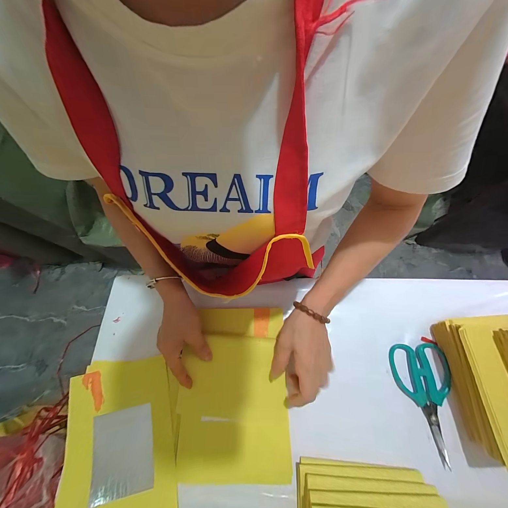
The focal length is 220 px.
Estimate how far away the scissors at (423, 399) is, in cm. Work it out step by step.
Opposite edges: (390, 348), (451, 470)
True size parallel to the image plane ~ 20.3 cm
Apparent size = sqrt((451 - 390)**2 + (470 - 348)**2) = 136 px
Distance from the camera = focal length * true size / apparent size = 220 * 20.3 / 136 = 32.8 cm
